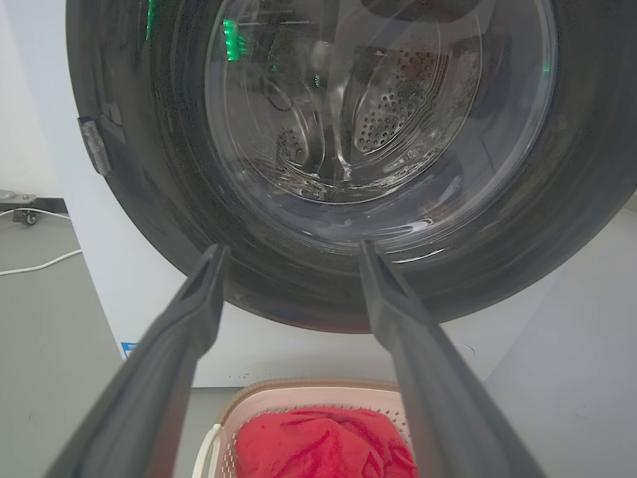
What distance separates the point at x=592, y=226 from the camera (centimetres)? About 31.6 centimetres
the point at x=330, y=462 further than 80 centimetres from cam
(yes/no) No
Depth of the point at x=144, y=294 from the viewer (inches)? About 15.9 inches
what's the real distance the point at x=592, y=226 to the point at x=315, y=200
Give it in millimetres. About 282 millimetres
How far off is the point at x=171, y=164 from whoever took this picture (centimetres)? About 28.8 centimetres
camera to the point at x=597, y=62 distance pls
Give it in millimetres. About 248 millimetres
